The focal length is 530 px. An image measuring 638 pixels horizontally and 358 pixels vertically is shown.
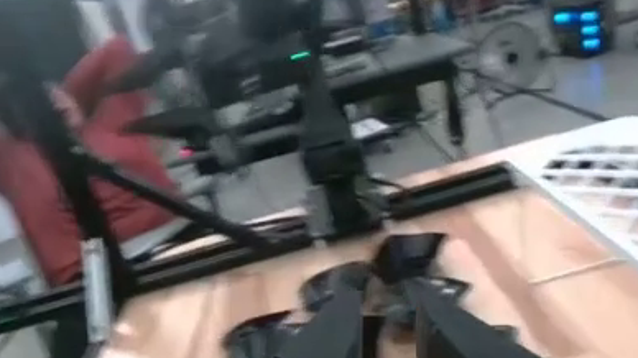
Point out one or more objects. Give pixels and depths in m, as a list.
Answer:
- plates [405, 252]: 0.671 m

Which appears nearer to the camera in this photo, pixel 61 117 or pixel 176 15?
pixel 176 15

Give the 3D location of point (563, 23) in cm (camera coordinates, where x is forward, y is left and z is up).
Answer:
(429.8, -195.5, 123.7)

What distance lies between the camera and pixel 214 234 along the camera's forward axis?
0.897m

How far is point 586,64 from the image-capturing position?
413.0 centimetres

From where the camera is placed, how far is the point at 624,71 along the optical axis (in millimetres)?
3782

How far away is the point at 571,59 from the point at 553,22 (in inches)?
13.27

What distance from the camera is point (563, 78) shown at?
12.977ft

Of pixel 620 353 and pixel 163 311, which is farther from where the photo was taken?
pixel 163 311

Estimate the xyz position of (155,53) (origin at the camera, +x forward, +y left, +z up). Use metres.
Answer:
(0.525, 0.155, 0.119)

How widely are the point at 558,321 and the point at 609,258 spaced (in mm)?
126

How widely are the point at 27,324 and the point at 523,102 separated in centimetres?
345.8

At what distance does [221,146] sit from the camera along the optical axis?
0.518 m

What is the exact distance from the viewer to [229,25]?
0.545 meters

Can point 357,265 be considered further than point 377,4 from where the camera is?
No

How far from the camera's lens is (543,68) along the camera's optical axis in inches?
158.76

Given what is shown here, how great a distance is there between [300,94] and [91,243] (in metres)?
0.376

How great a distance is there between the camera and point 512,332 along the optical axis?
49.0cm
